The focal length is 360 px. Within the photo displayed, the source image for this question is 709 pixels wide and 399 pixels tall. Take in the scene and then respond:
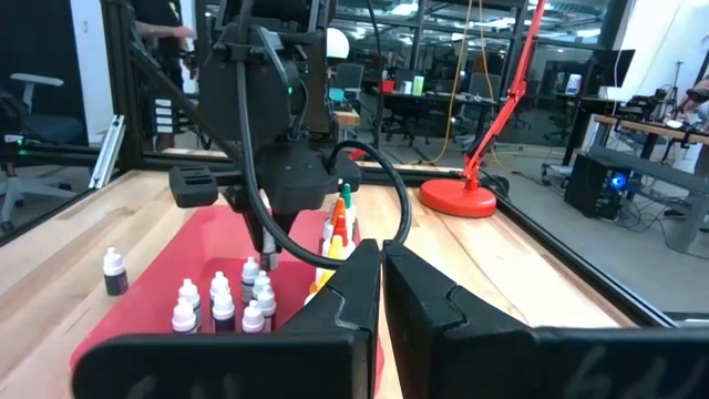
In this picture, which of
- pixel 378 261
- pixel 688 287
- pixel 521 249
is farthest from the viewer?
pixel 688 287

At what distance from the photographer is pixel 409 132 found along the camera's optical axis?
399.9 cm

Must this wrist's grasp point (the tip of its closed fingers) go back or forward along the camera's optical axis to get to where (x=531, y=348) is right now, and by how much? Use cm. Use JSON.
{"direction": "back", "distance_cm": 7.4}

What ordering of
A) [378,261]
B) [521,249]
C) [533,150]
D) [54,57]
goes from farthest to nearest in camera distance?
[533,150]
[54,57]
[521,249]
[378,261]

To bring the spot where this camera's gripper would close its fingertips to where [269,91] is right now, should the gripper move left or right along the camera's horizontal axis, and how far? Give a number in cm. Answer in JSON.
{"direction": "left", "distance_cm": 6.6}

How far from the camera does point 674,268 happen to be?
2276 millimetres

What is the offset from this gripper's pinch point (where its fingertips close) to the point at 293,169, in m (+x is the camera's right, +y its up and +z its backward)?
(-0.057, 0.043, -0.168)

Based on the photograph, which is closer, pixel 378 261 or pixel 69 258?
pixel 378 261

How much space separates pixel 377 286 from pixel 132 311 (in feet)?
0.91

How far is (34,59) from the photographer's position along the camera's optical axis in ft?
9.31

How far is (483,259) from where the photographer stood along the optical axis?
51.0 centimetres

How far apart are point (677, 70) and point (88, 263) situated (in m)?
4.51

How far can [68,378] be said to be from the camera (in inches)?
10.45

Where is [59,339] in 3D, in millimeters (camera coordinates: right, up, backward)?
(-248, -117, -301)

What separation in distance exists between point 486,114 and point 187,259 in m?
4.08

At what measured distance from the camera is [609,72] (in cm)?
328.4

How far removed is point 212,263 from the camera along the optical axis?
16.99 inches

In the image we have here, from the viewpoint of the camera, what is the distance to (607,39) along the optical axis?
375.8cm

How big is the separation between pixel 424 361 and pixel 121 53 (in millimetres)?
791

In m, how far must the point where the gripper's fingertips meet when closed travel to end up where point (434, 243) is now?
0.45

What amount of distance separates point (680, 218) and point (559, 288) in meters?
3.65

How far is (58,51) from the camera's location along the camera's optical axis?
9.542 ft

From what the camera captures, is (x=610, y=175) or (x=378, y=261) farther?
(x=610, y=175)

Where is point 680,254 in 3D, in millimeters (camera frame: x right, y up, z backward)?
(2276, -374, -2482)

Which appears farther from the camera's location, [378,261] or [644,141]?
[644,141]

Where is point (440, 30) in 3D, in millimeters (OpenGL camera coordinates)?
(906, 1776, -3749)

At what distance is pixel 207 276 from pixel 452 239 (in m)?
0.36
